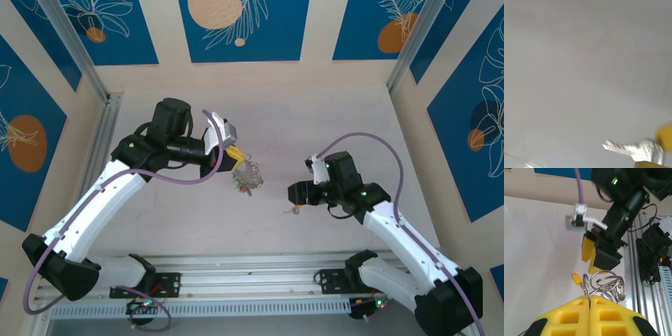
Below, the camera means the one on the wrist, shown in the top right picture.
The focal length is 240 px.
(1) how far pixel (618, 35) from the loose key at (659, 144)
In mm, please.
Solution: Approx. 110 mm.
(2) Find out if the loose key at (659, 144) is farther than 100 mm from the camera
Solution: Yes.
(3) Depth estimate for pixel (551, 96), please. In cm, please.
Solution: Approx. 26.0 cm.
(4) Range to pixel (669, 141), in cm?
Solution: Approx. 20.9 cm.
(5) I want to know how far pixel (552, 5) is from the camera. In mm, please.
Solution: Approx. 280 mm.
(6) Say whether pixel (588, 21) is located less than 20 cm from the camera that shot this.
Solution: No.
